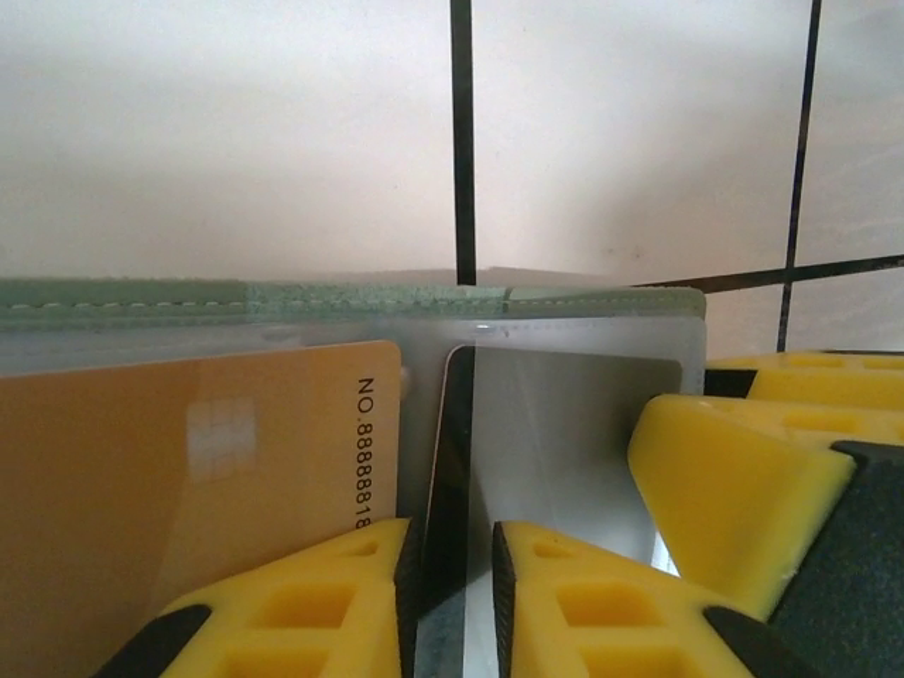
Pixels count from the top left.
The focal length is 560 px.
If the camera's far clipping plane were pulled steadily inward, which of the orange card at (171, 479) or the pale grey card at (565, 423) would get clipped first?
the pale grey card
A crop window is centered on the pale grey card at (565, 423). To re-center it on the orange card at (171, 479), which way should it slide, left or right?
left
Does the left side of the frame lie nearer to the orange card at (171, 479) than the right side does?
yes
